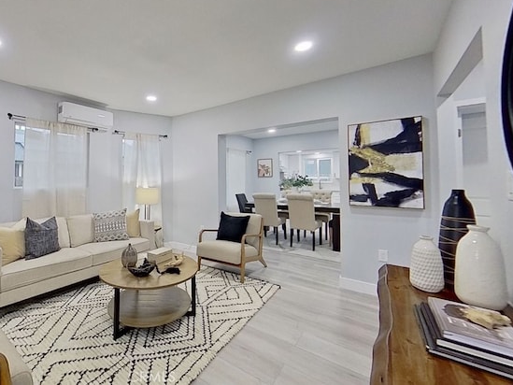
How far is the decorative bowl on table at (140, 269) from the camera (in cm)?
220.7
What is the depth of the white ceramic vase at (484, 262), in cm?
92.0
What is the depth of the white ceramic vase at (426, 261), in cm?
114.9
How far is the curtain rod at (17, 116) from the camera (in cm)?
321.3
